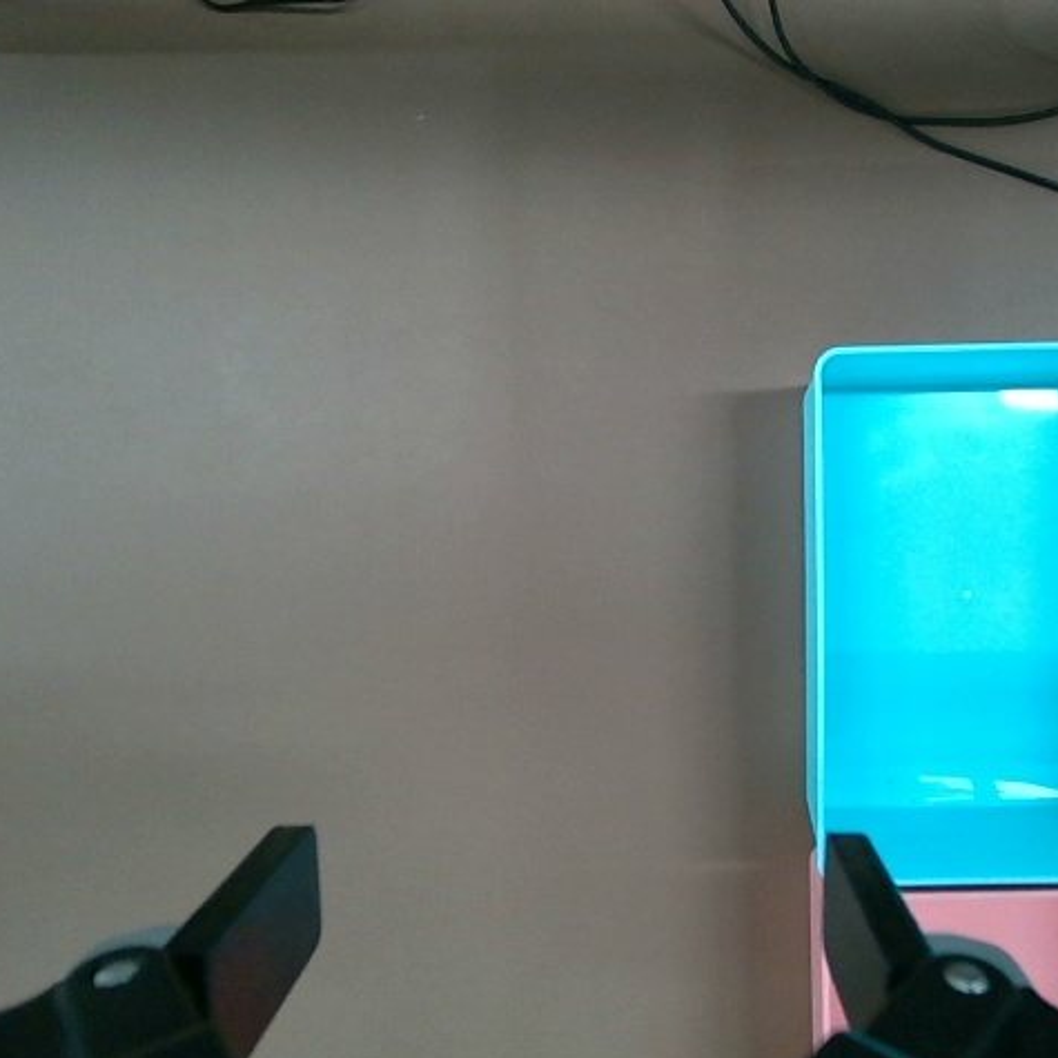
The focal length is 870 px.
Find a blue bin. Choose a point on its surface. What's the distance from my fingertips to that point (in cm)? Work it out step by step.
Where the fingertips would meet: pixel (579, 851), depth ≈ 16.4 cm
Blue bin: pixel (1023, 502), depth ≈ 59.8 cm
Forward = object depth − fingertip depth = 59.8 − 16.4 = 43.4 cm
Right of the fingertips ≈ 28.1 cm
Down from the fingertips ≈ -8.5 cm
Total distance = √(forward² + right² + down²) = √(43.4² + 28.1² + (-8.5)²) = 52.4 cm
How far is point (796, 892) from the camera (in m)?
0.620
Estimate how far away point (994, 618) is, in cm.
60.4
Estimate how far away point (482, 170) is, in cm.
59.9
